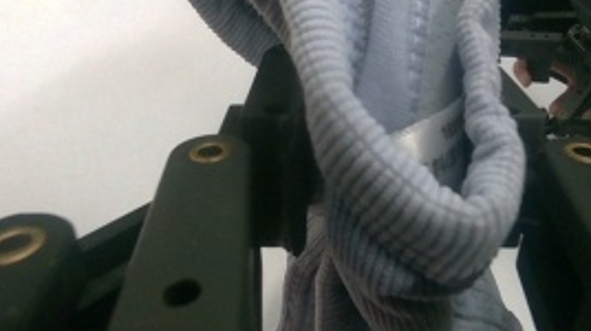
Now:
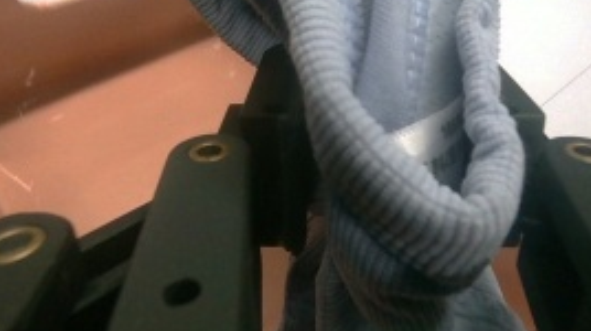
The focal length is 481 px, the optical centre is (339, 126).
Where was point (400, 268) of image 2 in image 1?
moved
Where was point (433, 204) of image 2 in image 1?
moved
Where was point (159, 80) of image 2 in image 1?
out of view
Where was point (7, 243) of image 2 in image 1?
on the gripper
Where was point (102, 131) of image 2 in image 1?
out of view
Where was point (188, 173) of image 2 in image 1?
on the gripper
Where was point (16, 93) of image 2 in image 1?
out of view
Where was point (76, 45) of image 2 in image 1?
out of view
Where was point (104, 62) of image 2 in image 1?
out of view
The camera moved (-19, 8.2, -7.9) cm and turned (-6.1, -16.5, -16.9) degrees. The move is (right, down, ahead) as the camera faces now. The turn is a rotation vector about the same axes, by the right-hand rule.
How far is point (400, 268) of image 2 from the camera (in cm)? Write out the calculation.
In image 1: it moved, so can't triangulate
Depth ≈ 7.5 cm
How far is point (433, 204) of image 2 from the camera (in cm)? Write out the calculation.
In image 1: it moved, so can't triangulate
Depth ≈ 7.2 cm
